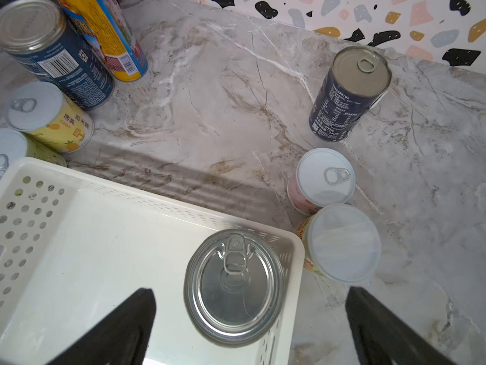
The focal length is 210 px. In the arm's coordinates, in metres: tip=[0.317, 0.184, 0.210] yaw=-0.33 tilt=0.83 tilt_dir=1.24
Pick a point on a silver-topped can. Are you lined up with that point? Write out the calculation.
Silver-topped can: at (234, 278)
Spot straight below the gripper: (252, 283)
Offset right in the image ≈ -0.015 m
Offset up in the image ≈ 0.004 m
Image right, in the arm's axes = (cos(yaw), sin(yaw)) = (cos(-0.33), sin(-0.33)) = (0.946, -0.324)
Image up, in the arm's axes = (-sin(yaw), cos(yaw)) = (0.324, 0.946)
Move = offset right * image right + offset up * image up = -0.015 * (0.946, -0.324) + 0.004 * (0.324, 0.946) = (-0.013, 0.009) m
Goal = tip + move = (0.317, 0.184) + (-0.013, 0.009) = (0.304, 0.193) m
Length of the move = sqrt((-0.013)^2 + 0.009^2) = 0.016 m
Lined up (within 0.02 m)? 0.016 < 0.02, so yes
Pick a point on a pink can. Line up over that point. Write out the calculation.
Pink can: at (321, 184)
Spot straight below the gripper: (252, 283)
Offset right in the image ≈ 0.085 m
Offset up in the image ≈ 0.103 m
Image right, in the arm's axes = (cos(yaw), sin(yaw)) = (cos(-0.33), sin(-0.33)) = (0.946, -0.324)
Image up, in the arm's axes = (-sin(yaw), cos(yaw)) = (0.324, 0.946)
Move = offset right * image right + offset up * image up = 0.085 * (0.946, -0.324) + 0.103 * (0.324, 0.946) = (0.114, 0.070) m
Goal = tip + move = (0.317, 0.184) + (0.114, 0.070) = (0.431, 0.254) m
Length of the move = sqrt(0.114^2 + 0.070^2) = 0.134 m
Lined up to begin with (within 0.02 m)? 0.134 >= 0.02, so no
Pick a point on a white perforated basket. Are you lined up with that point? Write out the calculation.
White perforated basket: at (70, 238)
Spot straight below the gripper: (252, 283)
Offset right in the image ≈ -0.252 m
Offset up in the image ≈ 0.044 m
Image right, in the arm's axes = (cos(yaw), sin(yaw)) = (cos(-0.33), sin(-0.33)) = (0.946, -0.324)
Image up, in the arm's axes = (-sin(yaw), cos(yaw)) = (0.324, 0.946)
Move = offset right * image right + offset up * image up = -0.252 * (0.946, -0.324) + 0.044 * (0.324, 0.946) = (-0.224, 0.123) m
Goal = tip + move = (0.317, 0.184) + (-0.224, 0.123) = (0.093, 0.307) m
Length of the move = sqrt((-0.224)^2 + 0.123^2) = 0.256 m
Lined up (within 0.02 m)? 0.256 >= 0.02, so no
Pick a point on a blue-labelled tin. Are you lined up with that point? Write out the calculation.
Blue-labelled tin: at (356, 82)
Spot straight below the gripper: (252, 283)
Offset right in the image ≈ 0.125 m
Offset up in the image ≈ 0.210 m
Image right, in the arm's axes = (cos(yaw), sin(yaw)) = (cos(-0.33), sin(-0.33)) = (0.946, -0.324)
Image up, in the arm's axes = (-sin(yaw), cos(yaw)) = (0.324, 0.946)
Move = offset right * image right + offset up * image up = 0.125 * (0.946, -0.324) + 0.210 * (0.324, 0.946) = (0.186, 0.158) m
Goal = tip + move = (0.317, 0.184) + (0.186, 0.158) = (0.503, 0.342) m
Length of the move = sqrt(0.186^2 + 0.158^2) = 0.244 m
Lined up (within 0.02 m)? 0.244 >= 0.02, so no
